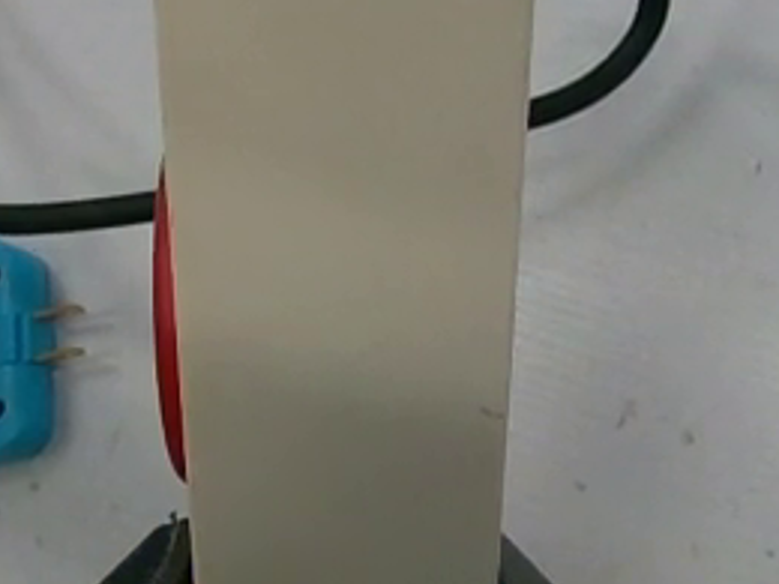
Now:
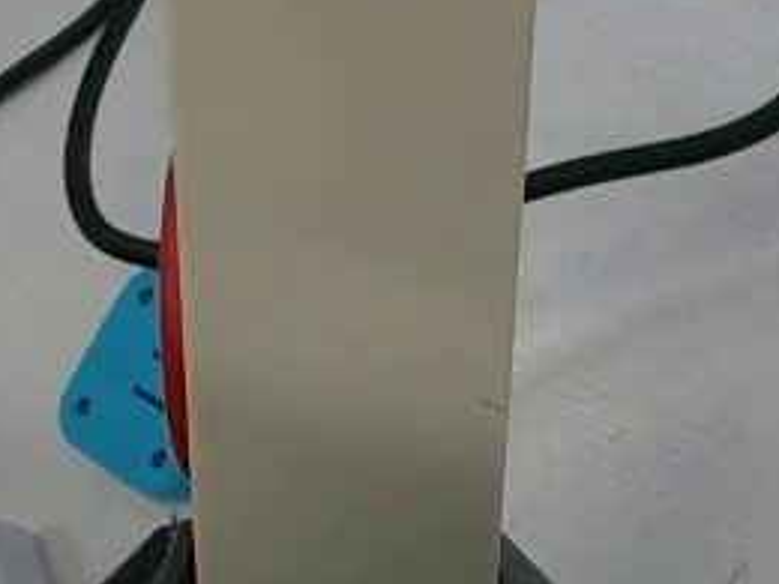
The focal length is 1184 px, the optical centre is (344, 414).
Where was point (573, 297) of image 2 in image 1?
hidden
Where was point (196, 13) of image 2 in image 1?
moved
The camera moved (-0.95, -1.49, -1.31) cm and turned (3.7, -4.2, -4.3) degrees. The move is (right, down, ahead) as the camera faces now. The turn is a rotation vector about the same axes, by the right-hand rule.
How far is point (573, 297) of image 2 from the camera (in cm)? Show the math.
In image 1: hidden, so can't triangulate
Depth by eye ≈ 32.2 cm
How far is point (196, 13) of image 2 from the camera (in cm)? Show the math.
In image 1: it moved, so can't triangulate
Depth by eye ≈ 8.5 cm
